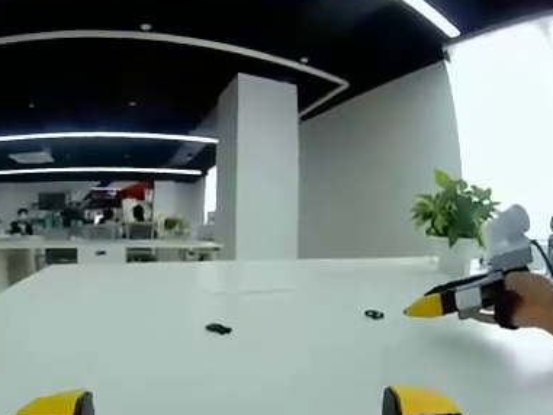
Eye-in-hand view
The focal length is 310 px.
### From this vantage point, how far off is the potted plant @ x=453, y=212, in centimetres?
98

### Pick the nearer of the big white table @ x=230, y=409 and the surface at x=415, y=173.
big white table @ x=230, y=409

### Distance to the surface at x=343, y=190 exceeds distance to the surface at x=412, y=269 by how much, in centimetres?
258

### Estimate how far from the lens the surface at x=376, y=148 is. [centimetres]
314

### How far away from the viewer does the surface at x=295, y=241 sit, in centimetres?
335

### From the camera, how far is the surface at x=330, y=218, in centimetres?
374

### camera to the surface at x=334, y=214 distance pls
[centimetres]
367

